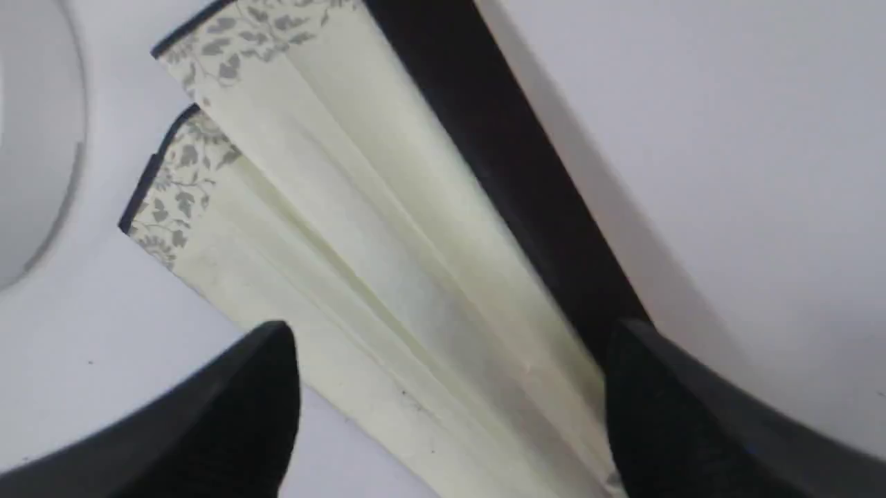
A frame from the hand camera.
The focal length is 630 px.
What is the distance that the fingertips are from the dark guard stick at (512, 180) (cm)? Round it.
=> I'd put it at 7cm.
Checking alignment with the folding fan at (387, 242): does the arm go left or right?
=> Confirmed: left.
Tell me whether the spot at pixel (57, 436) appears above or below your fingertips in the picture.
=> The spot at pixel (57, 436) appears below the fingertips in the picture.
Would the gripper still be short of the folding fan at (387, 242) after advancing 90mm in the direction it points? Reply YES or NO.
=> NO
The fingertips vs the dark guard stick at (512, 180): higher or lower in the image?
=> The fingertips are lower in the image.
